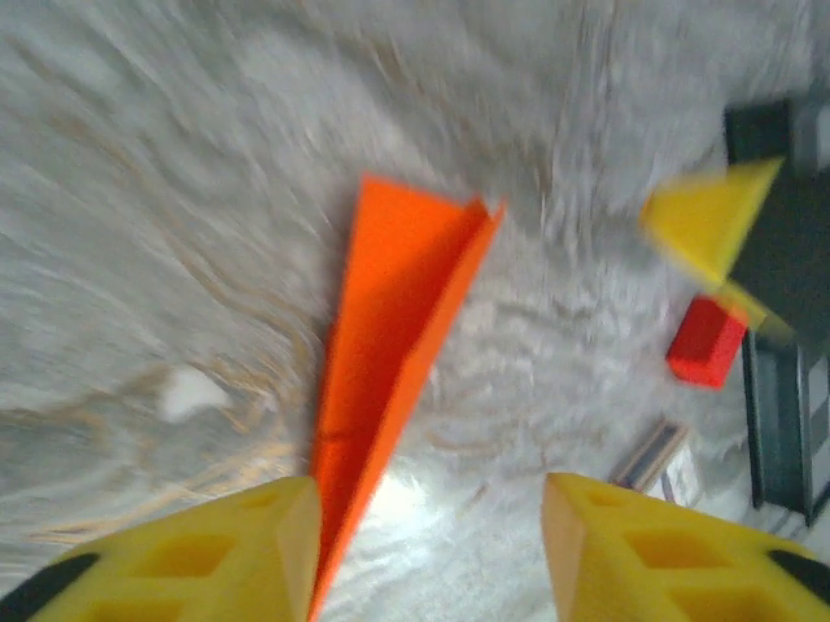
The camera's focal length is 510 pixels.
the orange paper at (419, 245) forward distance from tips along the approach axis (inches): 5.5
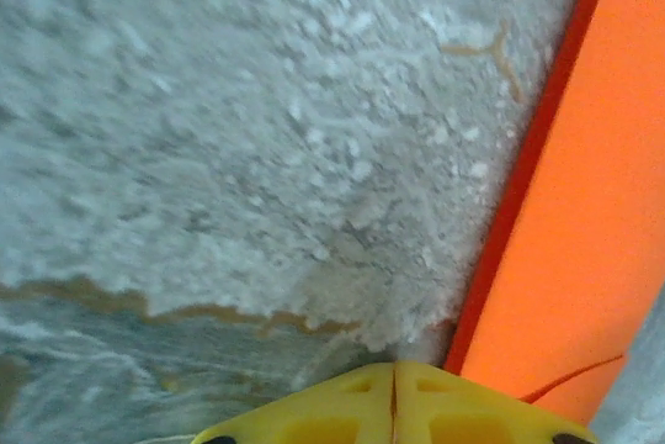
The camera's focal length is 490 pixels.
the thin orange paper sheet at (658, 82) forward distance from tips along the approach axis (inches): 1.4
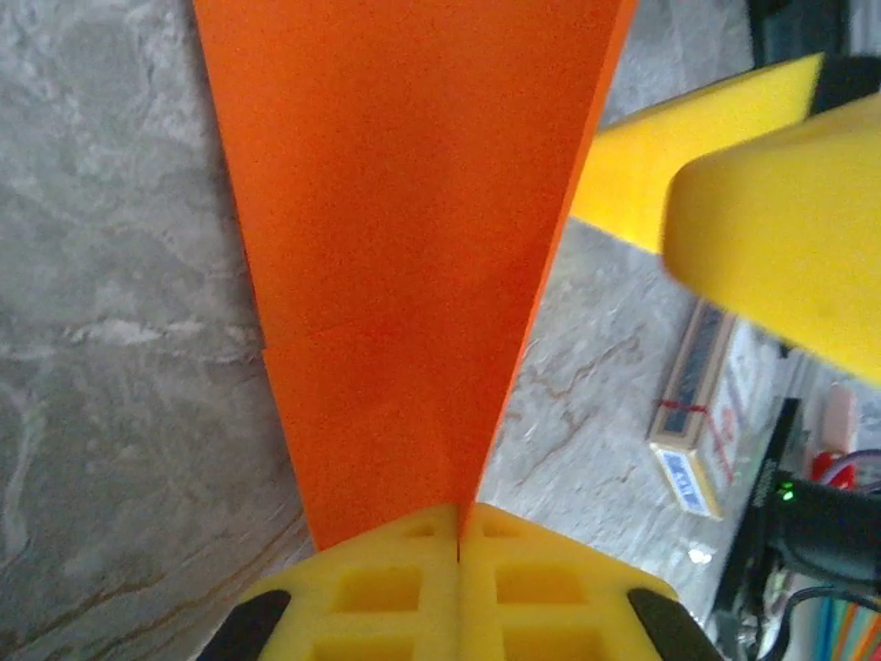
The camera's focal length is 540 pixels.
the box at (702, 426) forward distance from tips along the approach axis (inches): 4.1
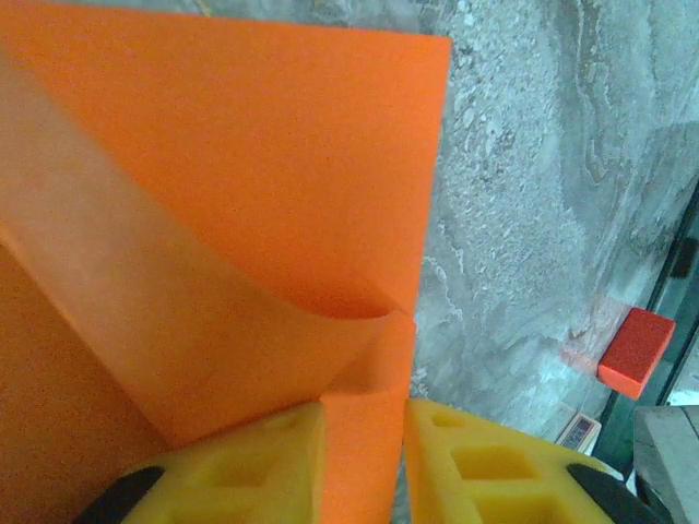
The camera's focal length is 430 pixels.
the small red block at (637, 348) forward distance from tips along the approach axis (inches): 7.5
